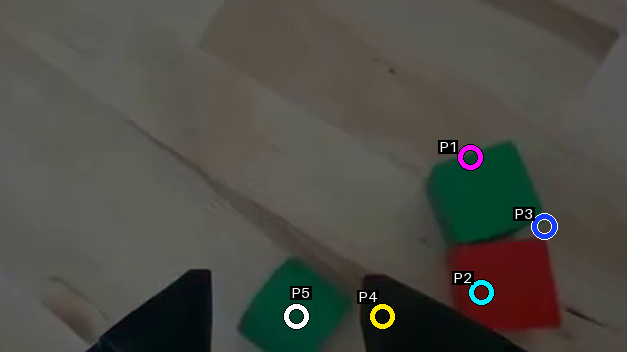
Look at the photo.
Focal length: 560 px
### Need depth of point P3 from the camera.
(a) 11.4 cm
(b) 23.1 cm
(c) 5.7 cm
(b)

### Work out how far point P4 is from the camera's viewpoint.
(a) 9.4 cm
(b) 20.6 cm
(a)

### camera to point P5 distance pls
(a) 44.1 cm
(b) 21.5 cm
(b)

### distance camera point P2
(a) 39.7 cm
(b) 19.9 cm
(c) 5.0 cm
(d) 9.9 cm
(b)

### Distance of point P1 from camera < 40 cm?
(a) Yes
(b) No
(a)

